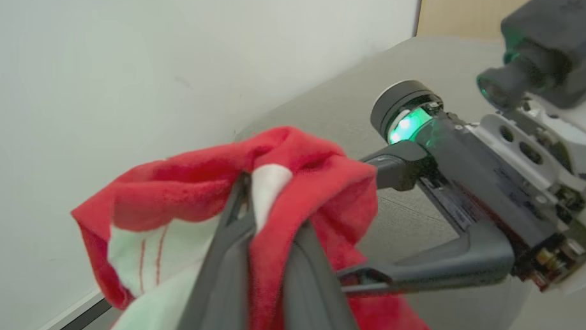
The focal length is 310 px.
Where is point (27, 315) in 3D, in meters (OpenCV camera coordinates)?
(-0.489, 0.281, 0.516)

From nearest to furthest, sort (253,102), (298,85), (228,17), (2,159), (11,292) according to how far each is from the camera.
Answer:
(2,159) < (11,292) < (228,17) < (253,102) < (298,85)

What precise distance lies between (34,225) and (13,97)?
222 millimetres

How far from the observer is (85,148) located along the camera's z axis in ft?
1.699

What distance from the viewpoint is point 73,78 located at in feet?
1.539

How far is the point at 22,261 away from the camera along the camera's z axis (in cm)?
48.6

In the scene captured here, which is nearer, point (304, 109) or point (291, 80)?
point (304, 109)

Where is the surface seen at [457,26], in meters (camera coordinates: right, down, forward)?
(0.632, -0.536, 1.251)

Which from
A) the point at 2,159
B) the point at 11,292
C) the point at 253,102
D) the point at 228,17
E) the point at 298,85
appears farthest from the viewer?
the point at 298,85

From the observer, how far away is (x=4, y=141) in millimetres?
417

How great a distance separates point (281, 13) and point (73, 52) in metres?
0.533

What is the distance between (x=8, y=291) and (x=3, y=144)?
0.876 feet

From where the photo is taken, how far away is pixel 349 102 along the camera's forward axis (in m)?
0.736

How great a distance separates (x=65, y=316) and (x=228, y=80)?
61.9cm

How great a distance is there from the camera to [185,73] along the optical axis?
640mm

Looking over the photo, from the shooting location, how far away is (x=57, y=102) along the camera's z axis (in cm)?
46.0

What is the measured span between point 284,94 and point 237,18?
0.924 ft

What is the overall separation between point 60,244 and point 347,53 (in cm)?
104.3

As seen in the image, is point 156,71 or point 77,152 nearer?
point 77,152

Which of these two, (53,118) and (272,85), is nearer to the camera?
(53,118)

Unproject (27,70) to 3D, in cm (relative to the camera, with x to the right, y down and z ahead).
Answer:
(-40.1, -14.4, 41.5)

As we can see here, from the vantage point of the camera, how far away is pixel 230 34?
27.75 inches

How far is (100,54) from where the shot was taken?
0.494 m
